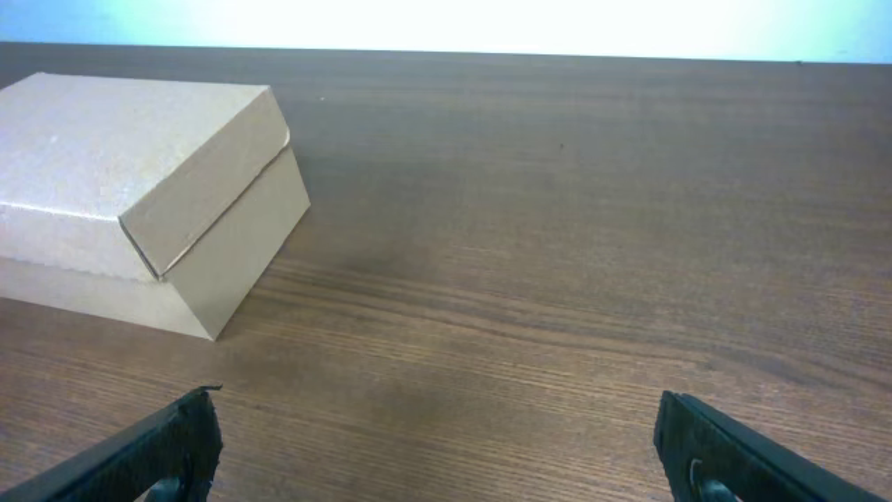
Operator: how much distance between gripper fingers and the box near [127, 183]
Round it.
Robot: 0.21 m
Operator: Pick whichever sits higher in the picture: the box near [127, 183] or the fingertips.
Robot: the box near [127, 183]
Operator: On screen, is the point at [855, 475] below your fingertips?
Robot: yes
